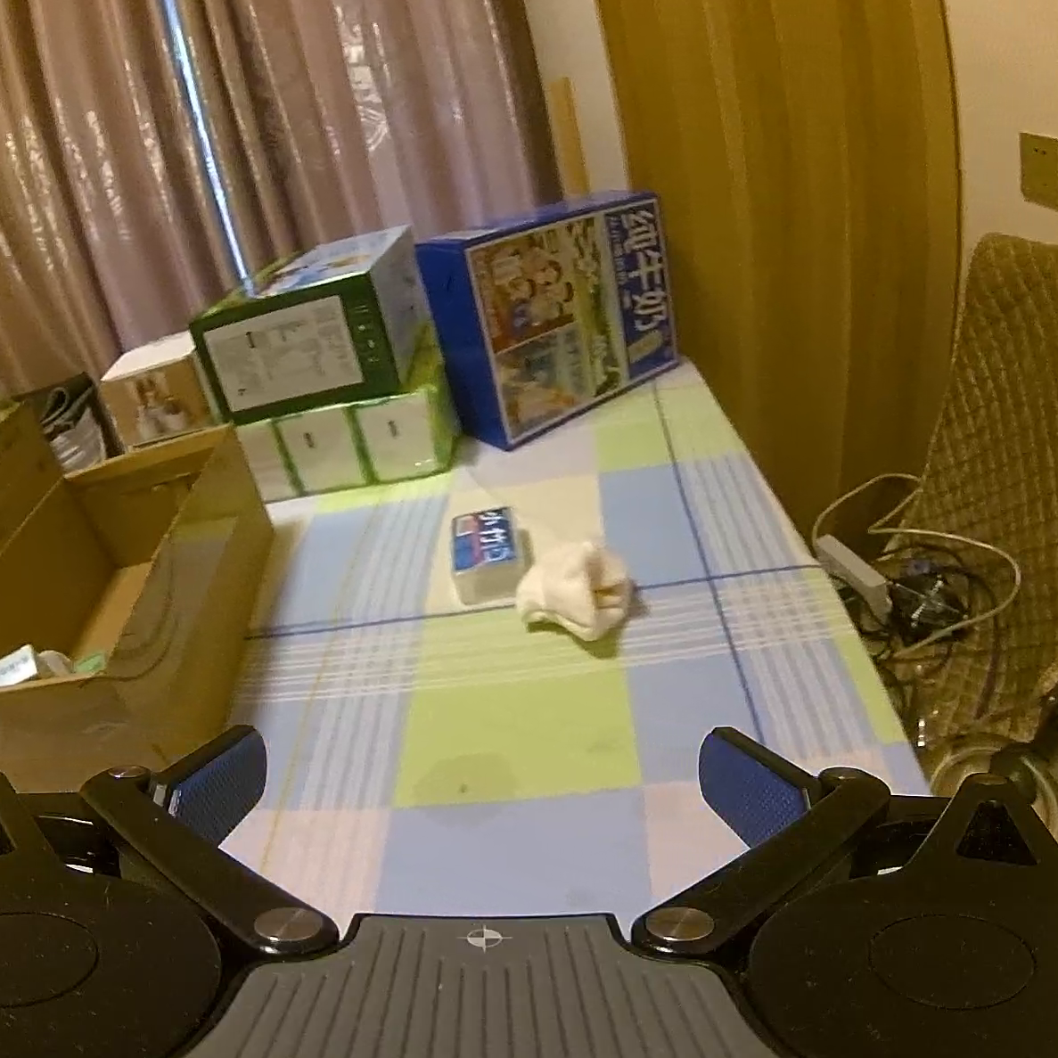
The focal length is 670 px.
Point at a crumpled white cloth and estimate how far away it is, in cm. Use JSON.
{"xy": [575, 594], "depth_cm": 43.3}
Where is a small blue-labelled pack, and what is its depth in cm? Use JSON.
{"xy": [486, 549], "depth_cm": 51.6}
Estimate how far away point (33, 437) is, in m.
1.324
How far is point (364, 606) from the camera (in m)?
0.543
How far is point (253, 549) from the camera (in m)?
0.592
